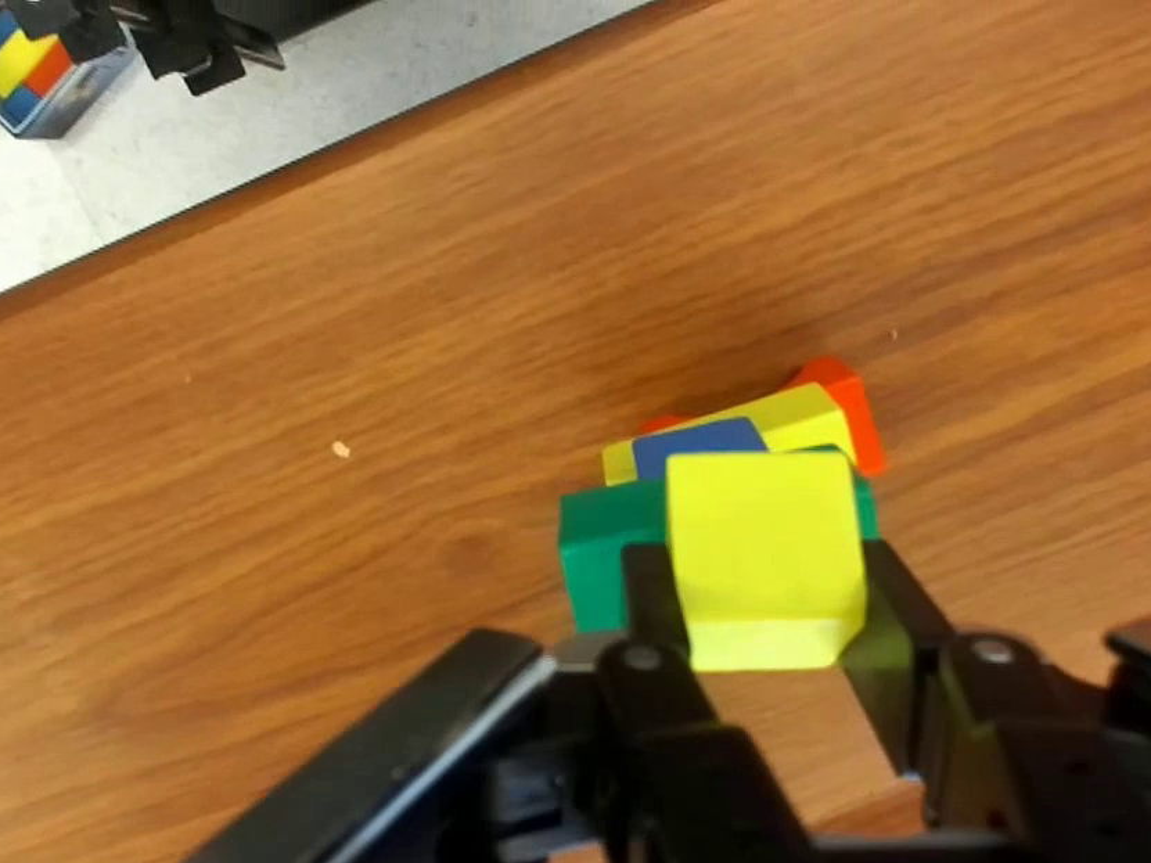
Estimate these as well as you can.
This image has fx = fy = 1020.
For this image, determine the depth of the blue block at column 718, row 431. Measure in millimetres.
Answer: 239 mm
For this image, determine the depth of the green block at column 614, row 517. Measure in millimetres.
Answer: 200 mm
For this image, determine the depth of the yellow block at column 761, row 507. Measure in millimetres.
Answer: 161 mm
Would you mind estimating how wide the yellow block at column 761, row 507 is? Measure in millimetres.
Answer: 29 mm
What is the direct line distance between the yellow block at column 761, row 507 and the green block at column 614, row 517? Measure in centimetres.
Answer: 4.5 cm
